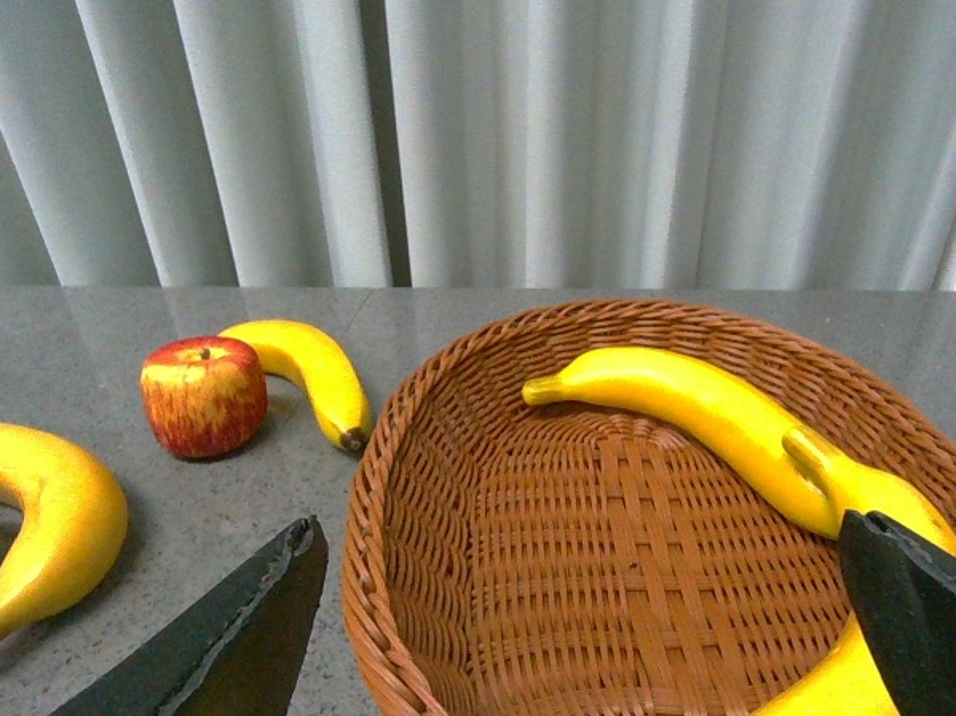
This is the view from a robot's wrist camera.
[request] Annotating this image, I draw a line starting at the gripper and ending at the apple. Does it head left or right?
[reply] left
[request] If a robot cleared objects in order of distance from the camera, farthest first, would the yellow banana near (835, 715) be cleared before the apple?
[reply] no
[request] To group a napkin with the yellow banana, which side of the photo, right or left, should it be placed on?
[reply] right
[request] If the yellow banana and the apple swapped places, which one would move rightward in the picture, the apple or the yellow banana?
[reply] the apple
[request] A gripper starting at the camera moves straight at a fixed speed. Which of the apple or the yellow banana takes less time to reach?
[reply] the yellow banana
